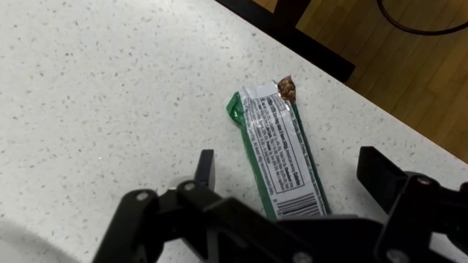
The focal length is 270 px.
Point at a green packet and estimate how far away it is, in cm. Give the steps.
Pixel: (262, 108)
Endpoints: (250, 161), (308, 145)
Apparent size = sqrt((308 - 250)**2 + (161 - 145)**2) = 60 px
True size ~ 3.9 cm
Distance = focal length * true size / apparent size = 270 * 3.9 / 60 = 17.6 cm
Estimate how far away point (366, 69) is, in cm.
104.7
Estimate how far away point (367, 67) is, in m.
1.05
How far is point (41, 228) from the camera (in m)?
0.20
